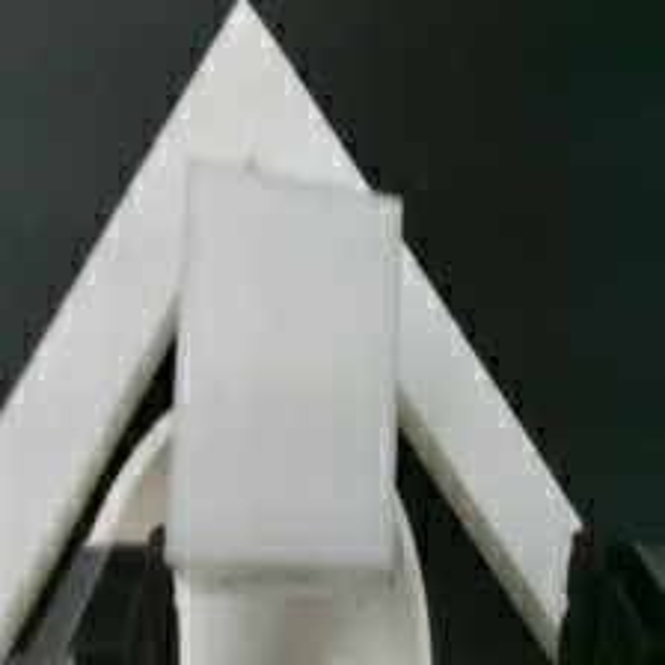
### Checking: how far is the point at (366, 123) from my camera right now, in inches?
roughly 6.9 in

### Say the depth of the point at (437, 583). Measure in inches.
roughly 6.8 in

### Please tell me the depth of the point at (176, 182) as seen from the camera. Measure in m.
roughly 0.133 m

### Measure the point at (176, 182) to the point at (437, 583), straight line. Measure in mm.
roughly 119 mm

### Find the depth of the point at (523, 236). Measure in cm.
roughly 18.6 cm

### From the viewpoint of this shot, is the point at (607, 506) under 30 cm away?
yes

